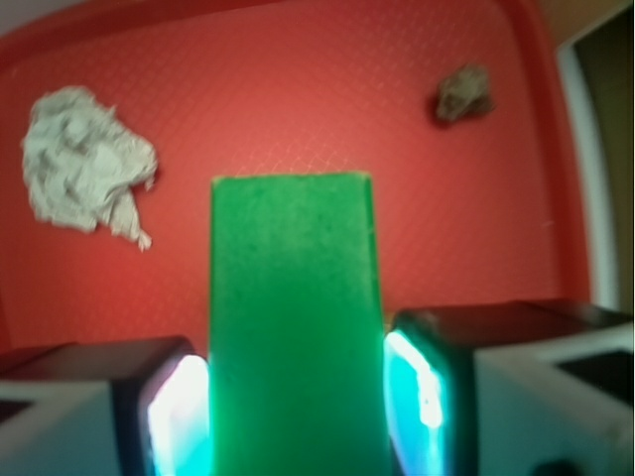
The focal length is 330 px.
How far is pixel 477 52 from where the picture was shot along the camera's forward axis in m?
0.216

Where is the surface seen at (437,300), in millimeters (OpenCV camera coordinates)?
(89, 38, 214)

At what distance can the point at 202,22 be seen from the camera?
207 mm

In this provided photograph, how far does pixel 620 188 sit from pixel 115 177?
0.343m

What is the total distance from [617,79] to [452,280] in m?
0.181

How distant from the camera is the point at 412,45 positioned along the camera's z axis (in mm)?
213

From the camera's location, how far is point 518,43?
208 mm

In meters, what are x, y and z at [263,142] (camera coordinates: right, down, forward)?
(-0.024, -0.064, 0.209)

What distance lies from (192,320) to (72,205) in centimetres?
10.2

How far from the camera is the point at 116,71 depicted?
20.5 cm

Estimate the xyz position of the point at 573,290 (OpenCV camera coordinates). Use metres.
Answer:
(0.186, 0.032, 0.210)

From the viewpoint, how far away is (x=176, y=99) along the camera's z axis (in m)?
0.207

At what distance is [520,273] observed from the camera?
0.710 ft

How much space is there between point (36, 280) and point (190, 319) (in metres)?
0.107

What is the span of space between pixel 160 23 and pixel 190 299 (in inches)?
7.18

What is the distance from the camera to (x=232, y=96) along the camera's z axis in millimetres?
208

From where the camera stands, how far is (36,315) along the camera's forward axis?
0.203 m

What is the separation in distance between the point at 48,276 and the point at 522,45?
1.160ft
